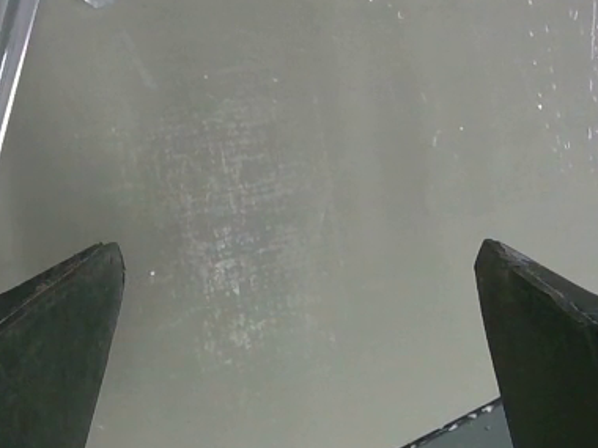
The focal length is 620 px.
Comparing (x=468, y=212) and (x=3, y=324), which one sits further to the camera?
(x=468, y=212)

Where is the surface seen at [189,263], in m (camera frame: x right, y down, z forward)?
(-0.039, 0.014, 0.218)

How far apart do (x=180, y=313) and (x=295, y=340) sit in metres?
0.049

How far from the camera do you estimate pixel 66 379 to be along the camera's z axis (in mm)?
117

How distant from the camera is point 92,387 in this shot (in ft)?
0.430

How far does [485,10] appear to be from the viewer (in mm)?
283

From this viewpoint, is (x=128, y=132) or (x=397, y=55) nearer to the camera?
(x=128, y=132)

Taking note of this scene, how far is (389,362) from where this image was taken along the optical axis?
10.47 inches

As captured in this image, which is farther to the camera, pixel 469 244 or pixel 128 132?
pixel 469 244

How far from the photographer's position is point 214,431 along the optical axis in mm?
227

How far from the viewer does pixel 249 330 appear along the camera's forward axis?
232 mm

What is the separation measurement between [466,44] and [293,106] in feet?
0.320

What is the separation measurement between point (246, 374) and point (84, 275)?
119 mm

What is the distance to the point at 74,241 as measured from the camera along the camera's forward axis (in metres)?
0.198

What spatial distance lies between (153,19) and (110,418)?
13.5cm

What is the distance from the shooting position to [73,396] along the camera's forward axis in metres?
0.121

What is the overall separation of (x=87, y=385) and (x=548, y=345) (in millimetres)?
90

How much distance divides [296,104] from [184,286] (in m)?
0.081

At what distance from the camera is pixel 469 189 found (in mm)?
283

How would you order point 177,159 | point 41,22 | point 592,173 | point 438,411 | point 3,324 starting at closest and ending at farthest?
point 3,324 → point 41,22 → point 177,159 → point 438,411 → point 592,173

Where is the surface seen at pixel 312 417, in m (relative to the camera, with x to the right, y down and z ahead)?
(0.005, 0.076, 0.248)

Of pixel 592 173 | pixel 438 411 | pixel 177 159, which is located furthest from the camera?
pixel 592 173

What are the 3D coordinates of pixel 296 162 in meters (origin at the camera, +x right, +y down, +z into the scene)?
(-0.001, -0.024, 0.237)
